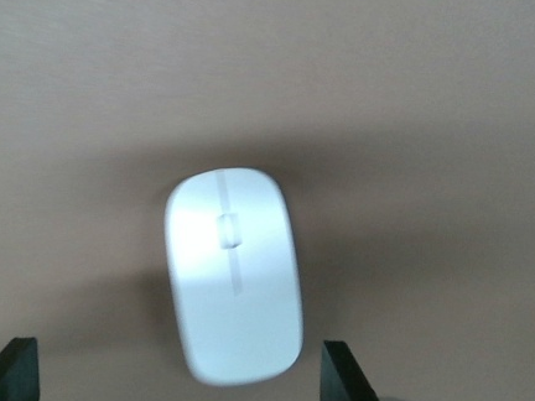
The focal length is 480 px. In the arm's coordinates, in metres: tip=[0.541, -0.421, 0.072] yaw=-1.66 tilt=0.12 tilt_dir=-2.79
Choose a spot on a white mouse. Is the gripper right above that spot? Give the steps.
White mouse: at (232, 276)
Spot straight below the gripper: (181, 287)
Error right in the image ≈ 0.023 m
Error up in the image ≈ 0.005 m
Image right, in the arm's axes = (cos(yaw), sin(yaw)) = (cos(-1.66), sin(-1.66)) = (-0.089, -0.996)
Image up, in the arm's axes = (-sin(yaw), cos(yaw)) = (0.996, -0.089)
Move = error right × image right + error up × image up = 0.023 × (-0.089, -0.996) + 0.005 × (0.996, -0.089) = (0.003, -0.023) m
New position = tip + move = (0.541, -0.421) + (0.003, -0.023) = (0.544, -0.444) m
Distance to move = √(0.003² + (-0.023)²) = 0.023 m
Lined up (within 0.02 m)? 0.023 ≥ 0.02, so no
